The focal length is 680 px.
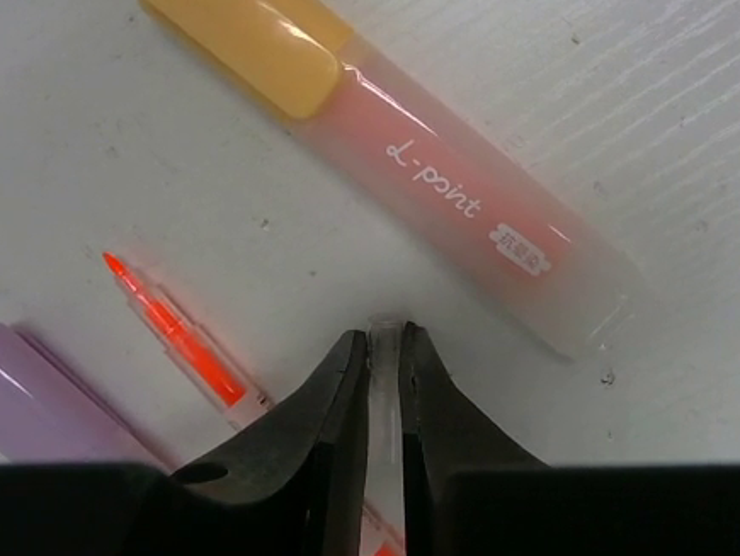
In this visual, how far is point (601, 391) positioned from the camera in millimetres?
146

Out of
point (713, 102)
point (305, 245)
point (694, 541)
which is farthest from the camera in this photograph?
point (305, 245)

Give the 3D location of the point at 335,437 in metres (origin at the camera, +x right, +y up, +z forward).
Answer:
(-0.004, -0.021, 0.088)

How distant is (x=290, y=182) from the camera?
14.7 centimetres

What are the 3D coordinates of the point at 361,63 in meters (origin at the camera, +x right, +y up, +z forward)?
(-0.002, 0.040, 0.125)

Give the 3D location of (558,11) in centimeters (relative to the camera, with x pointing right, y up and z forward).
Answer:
(3.6, 5.2, 12.6)

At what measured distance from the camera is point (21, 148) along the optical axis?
0.157m

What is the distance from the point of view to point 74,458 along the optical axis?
0.530 ft

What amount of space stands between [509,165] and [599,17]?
3.3 centimetres

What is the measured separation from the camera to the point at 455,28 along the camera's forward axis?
13.1 cm

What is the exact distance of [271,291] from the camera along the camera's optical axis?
0.155 metres

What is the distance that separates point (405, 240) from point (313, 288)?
24 mm

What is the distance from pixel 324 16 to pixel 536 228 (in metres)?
0.057

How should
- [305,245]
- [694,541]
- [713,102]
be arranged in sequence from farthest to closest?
1. [305,245]
2. [713,102]
3. [694,541]

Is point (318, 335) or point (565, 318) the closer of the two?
point (565, 318)

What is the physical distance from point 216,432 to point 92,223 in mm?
58

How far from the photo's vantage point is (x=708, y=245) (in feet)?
0.435

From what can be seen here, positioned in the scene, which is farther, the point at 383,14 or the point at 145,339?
the point at 145,339

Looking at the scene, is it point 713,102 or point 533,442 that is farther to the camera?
point 533,442

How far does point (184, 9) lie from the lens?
126 millimetres

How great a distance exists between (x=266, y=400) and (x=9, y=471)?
0.129 m

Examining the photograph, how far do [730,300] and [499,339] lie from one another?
4.9cm

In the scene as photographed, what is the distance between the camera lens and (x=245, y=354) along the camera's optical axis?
161 millimetres
